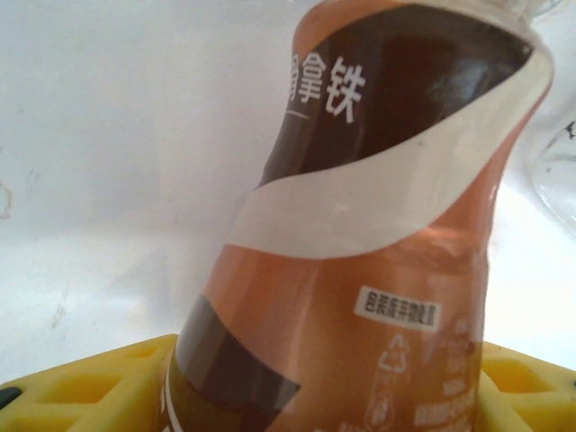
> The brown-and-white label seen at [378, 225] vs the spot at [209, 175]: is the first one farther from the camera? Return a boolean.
false
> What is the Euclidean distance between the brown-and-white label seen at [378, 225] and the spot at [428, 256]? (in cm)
Around 1.0 cm.
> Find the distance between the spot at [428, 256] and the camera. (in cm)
Maybe 6.3 cm.
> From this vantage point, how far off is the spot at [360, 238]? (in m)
Close to 0.064 m.
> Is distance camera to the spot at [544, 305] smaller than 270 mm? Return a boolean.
true
